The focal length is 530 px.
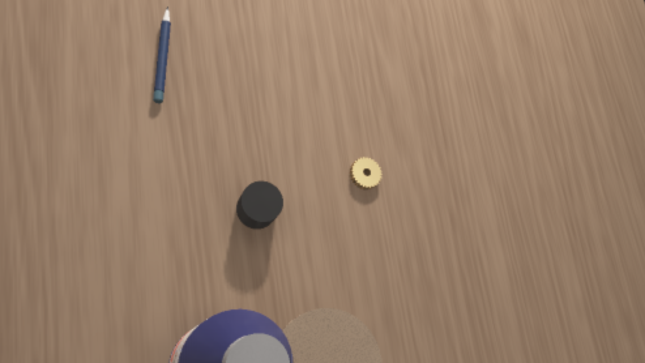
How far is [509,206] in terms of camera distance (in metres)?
0.537

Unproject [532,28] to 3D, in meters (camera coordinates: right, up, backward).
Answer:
(0.245, 0.179, -0.627)

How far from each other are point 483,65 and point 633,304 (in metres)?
0.297

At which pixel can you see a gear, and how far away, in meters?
(361,176), 0.485 meters

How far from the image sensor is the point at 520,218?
1.759 ft

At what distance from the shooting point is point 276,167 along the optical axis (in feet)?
1.543

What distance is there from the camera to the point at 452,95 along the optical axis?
21.96 inches

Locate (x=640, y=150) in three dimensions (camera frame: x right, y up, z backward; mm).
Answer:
(372, 36, -621)

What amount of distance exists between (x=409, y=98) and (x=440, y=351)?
246 mm

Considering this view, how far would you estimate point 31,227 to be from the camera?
39.4 centimetres

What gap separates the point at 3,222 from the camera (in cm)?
39.0

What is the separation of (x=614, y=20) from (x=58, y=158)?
65.8 cm

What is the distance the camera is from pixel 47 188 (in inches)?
16.00

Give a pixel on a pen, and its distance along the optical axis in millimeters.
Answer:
(162, 59), 460 millimeters

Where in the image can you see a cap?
(259,205)

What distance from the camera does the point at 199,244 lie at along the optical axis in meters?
0.428
